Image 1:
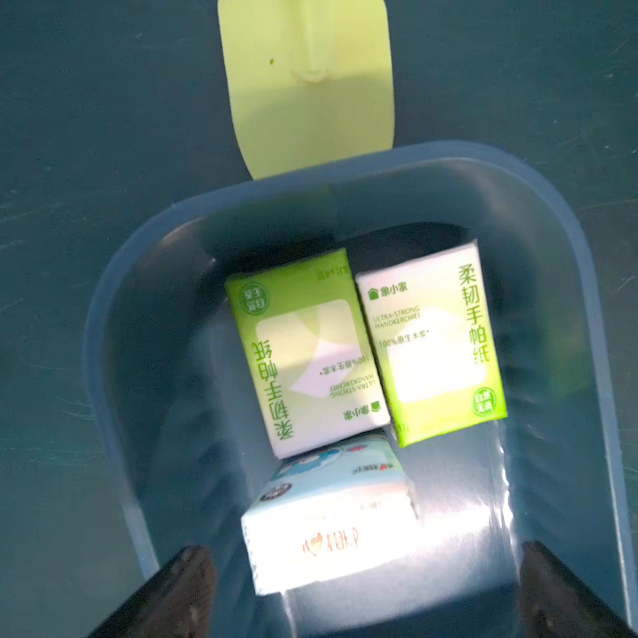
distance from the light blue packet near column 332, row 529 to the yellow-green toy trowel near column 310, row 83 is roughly 163 mm
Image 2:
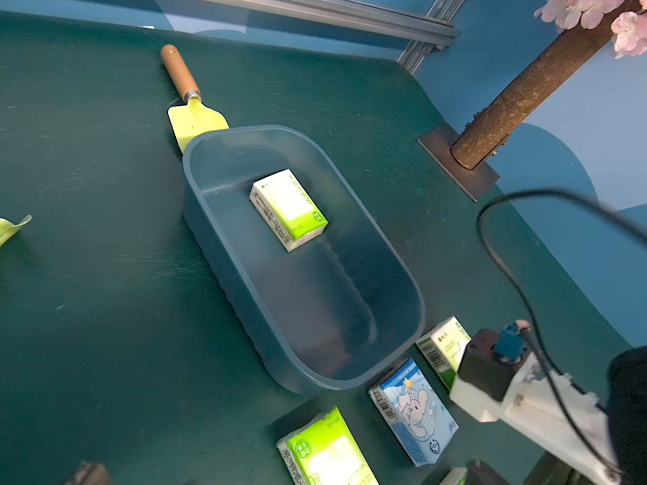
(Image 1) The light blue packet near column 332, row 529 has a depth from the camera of 112 mm.
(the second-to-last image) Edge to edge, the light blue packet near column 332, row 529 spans 55 mm.
